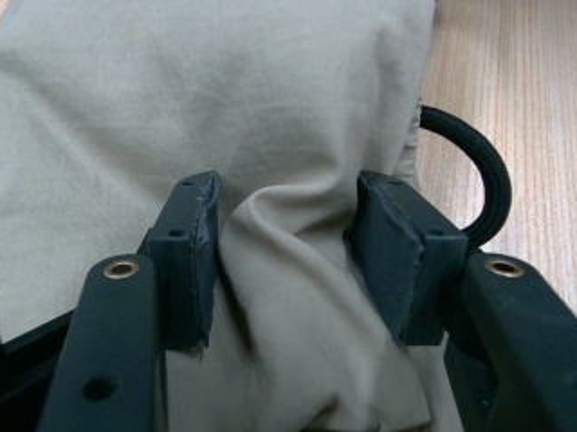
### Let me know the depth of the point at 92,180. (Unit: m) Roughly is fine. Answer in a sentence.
The point at 92,180 sits 0.12m from the camera.

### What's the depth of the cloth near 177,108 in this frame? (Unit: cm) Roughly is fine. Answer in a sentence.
Measured from the camera, the cloth near 177,108 is 12cm away.

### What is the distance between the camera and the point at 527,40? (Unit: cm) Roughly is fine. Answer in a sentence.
Along the camera's viewing axis, the point at 527,40 is 17cm out.

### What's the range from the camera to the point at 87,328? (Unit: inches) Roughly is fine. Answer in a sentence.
From the lens, the point at 87,328 is about 2in away.

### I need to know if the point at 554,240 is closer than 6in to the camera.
Yes

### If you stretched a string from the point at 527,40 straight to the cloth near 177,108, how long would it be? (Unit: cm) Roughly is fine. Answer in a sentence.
Measured point to point, the point at 527,40 and the cloth near 177,108 are 15cm apart.

